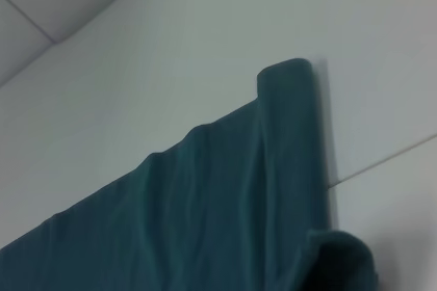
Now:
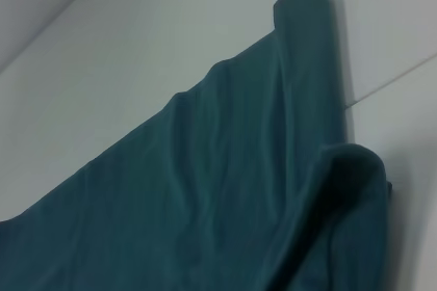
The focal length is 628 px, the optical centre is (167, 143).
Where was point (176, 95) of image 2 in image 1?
[151, 154]
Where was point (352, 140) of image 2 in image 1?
[336, 223]
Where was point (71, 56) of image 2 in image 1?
[43, 103]
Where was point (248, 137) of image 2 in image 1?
[226, 208]
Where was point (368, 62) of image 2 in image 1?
[353, 142]
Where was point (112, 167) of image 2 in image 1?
[80, 225]
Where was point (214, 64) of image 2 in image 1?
[193, 128]
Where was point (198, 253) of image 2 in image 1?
out of view
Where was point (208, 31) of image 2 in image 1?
[188, 93]
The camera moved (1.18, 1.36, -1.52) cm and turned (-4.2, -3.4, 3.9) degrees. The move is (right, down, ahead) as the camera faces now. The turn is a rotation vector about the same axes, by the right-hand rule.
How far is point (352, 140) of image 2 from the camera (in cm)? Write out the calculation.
In image 1: (336, 223)
Lens distortion: small
With the camera's turn undone = (336, 223) rotated by (4.2, 3.4, -3.9) degrees = (379, 165)
Shift in x = 379 - 352 = 27 px
Pixels from centre = 379 - 167 = 212 px
Depth = (focal length * move right - pixels from centre * move ahead) / shift = (628 * 1.18 - 212 * (-1.52)) / 27 = (741.04 - (-322.24)) / 27 = 1063.28 / 27 = 39.4 cm
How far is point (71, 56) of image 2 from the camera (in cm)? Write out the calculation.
In image 1: (43, 103)
Lens distortion: small
With the camera's turn undone = (43, 103) rotated by (4.2, 3.4, -3.9) degrees = (77, 64)
Shift in y = 64 - 56 = 8 px, too small to triangulate
Estimated depth ~ 93.2 cm
